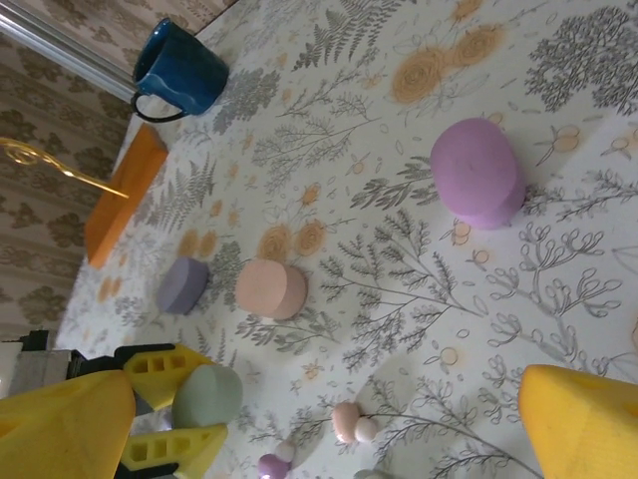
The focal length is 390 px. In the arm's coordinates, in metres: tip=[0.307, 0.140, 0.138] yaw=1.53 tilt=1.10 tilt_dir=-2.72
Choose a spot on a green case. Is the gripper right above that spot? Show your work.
Green case: pixel (206, 396)
Where the gripper would land: (504, 411)
Offset right in the picture ≈ -0.167 m
Offset up in the picture ≈ 0.016 m
Picture right, in the arm's axes = (cos(yaw), sin(yaw)) = (cos(1.53), sin(1.53)) = (0.041, 0.999)
Picture up, in the arm's axes = (-sin(yaw), cos(yaw)) = (-0.999, 0.041)
Move = offset right · picture right + offset up · picture up = -0.167 · (0.041, 0.999) + 0.016 · (-0.999, 0.041) = (-0.023, -0.166) m
Goal = tip + move = (0.307, 0.140) + (-0.023, -0.166) = (0.284, -0.026) m
Distance to move = √((-0.023)² + (-0.166)²) = 0.168 m
Lined up (within 0.02 m)? 0.168 ≥ 0.02, so no
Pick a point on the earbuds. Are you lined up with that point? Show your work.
Earbuds: pixel (346, 419)
Where the gripper would land: (504, 411)
Offset right in the picture ≈ -0.082 m
Offset up in the picture ≈ 0.001 m
Picture right, in the arm's axes = (cos(yaw), sin(yaw)) = (cos(1.53), sin(1.53)) = (0.041, 0.999)
Picture up, in the arm's axes = (-sin(yaw), cos(yaw)) = (-0.999, 0.041)
Move = offset right · picture right + offset up · picture up = -0.082 · (0.041, 0.999) + 0.001 · (-0.999, 0.041) = (-0.004, -0.082) m
Goal = tip + move = (0.307, 0.140) + (-0.004, -0.082) = (0.303, 0.058) m
Distance to move = √((-0.004)² + (-0.082)²) = 0.082 m
Lined up (within 0.02 m)? 0.082 ≥ 0.02, so no
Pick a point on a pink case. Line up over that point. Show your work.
Pink case: pixel (270, 288)
Where the gripper would land: (504, 411)
Offset right in the picture ≈ -0.132 m
Offset up in the picture ≈ 0.086 m
Picture right, in the arm's axes = (cos(yaw), sin(yaw)) = (cos(1.53), sin(1.53)) = (0.041, 0.999)
Picture up, in the arm's axes = (-sin(yaw), cos(yaw)) = (-0.999, 0.041)
Move = offset right · picture right + offset up · picture up = -0.132 · (0.041, 0.999) + 0.086 · (-0.999, 0.041) = (-0.091, -0.128) m
Goal = tip + move = (0.307, 0.140) + (-0.091, -0.128) = (0.216, 0.012) m
Distance to move = √((-0.091)² + (-0.128)²) = 0.157 m
Lined up to begin with (within 0.02 m)? 0.157 ≥ 0.02, so no
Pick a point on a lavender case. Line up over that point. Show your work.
Lavender case: pixel (182, 284)
Where the gripper would land: (504, 411)
Offset right in the picture ≈ -0.252 m
Offset up in the picture ≈ 0.121 m
Picture right, in the arm's axes = (cos(yaw), sin(yaw)) = (cos(1.53), sin(1.53)) = (0.041, 0.999)
Picture up, in the arm's axes = (-sin(yaw), cos(yaw)) = (-0.999, 0.041)
Move = offset right · picture right + offset up · picture up = -0.252 · (0.041, 0.999) + 0.121 · (-0.999, 0.041) = (-0.131, -0.247) m
Goal = tip + move = (0.307, 0.140) + (-0.131, -0.247) = (0.176, -0.107) m
Distance to move = √((-0.131)² + (-0.247)²) = 0.280 m
Lined up to begin with (within 0.02 m)? 0.280 ≥ 0.02, so no
